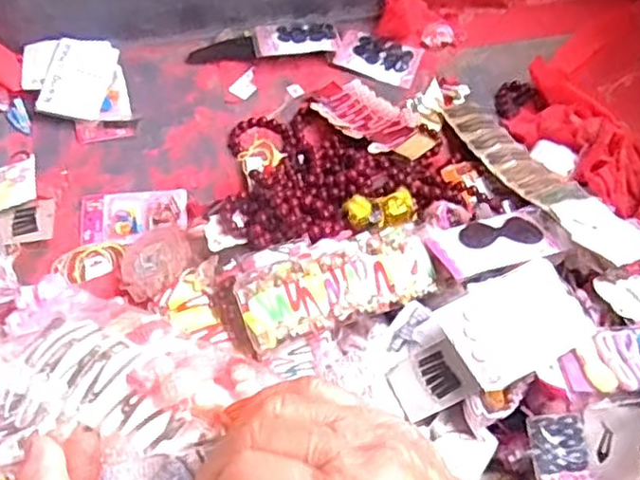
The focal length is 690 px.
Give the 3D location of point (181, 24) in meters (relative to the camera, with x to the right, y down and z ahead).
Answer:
(-0.216, -0.336, 1.072)

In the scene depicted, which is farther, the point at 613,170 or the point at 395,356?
the point at 613,170

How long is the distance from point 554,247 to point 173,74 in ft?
2.04

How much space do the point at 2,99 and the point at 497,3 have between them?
0.80 metres

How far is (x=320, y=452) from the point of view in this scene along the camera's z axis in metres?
0.23

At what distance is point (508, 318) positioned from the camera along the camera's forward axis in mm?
724

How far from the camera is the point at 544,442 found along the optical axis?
70.9 centimetres

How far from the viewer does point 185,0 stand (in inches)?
40.66

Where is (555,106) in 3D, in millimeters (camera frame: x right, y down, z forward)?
(338, -192, 990)

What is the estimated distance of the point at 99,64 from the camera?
1.03m

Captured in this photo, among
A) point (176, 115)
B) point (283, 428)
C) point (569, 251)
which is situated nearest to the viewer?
point (283, 428)

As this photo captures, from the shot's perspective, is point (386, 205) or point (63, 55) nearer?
point (386, 205)

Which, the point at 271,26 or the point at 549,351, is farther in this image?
the point at 271,26

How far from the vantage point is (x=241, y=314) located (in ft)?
2.54

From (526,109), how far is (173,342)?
0.82m

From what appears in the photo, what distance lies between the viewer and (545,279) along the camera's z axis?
753mm

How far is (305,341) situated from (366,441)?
53.0cm

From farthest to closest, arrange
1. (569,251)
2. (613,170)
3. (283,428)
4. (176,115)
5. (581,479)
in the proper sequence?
(176,115)
(613,170)
(569,251)
(581,479)
(283,428)

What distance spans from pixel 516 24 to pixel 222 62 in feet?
1.61

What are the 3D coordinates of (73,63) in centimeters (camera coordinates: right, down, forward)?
(-36.2, -26.0, 101.1)

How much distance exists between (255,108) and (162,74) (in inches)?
6.18

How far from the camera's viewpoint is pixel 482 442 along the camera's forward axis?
2.381ft

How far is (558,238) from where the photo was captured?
2.609 feet
